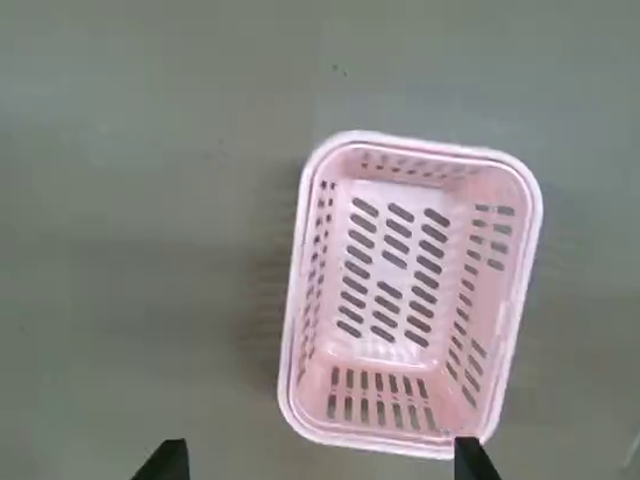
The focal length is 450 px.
[request] what's the side-to-side gap from the fingers to the pink basket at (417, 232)
Measure in centimetres. No need to be exact.
[reply] right: 8
[request] Report the depth value at the pink basket. Measure in centimetres. No need to be exact. Digits only.
[reply] 52
